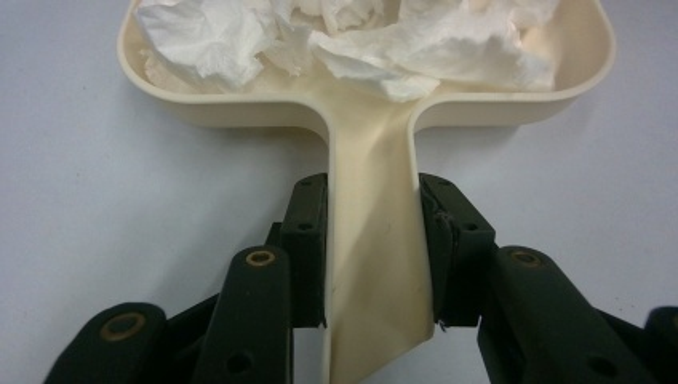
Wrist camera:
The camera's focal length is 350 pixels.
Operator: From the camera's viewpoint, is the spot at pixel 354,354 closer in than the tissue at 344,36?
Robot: Yes
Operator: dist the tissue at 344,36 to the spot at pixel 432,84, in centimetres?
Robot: That's roughly 3.3 cm.
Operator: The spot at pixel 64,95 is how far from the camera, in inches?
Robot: The camera is 5.8 in from the spot at pixel 64,95.
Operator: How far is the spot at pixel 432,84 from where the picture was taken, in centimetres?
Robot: It's roughly 10.8 cm from the lens.
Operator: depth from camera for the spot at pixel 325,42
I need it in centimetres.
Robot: The spot at pixel 325,42 sits about 10.4 cm away.
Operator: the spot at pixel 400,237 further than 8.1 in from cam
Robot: No
